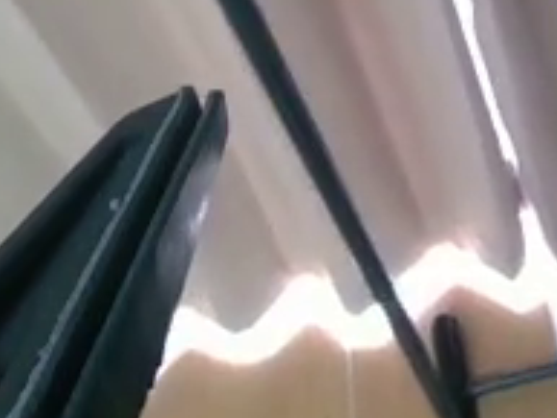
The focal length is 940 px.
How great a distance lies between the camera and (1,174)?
3.651 ft

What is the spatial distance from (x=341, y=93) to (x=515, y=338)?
1.429 feet

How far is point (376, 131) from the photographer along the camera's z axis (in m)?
1.09

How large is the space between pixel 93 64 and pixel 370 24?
0.936 ft

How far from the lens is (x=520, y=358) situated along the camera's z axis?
121.1 cm

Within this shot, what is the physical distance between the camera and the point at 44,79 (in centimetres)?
101.7

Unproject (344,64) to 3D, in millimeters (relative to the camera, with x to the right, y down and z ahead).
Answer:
(73, -156, 1011)

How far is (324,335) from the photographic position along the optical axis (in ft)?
4.48

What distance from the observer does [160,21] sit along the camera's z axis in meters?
0.97

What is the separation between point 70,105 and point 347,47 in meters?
0.30

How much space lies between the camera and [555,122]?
1.03 metres

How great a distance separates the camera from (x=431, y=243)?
1.26 metres

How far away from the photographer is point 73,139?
1083mm

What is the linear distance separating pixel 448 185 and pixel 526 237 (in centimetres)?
14.0

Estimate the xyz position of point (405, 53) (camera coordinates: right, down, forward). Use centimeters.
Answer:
(13.3, -16.5, 97.3)

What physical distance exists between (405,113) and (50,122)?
380mm

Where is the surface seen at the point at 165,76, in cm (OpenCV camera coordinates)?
(-11.4, -14.1, 102.6)
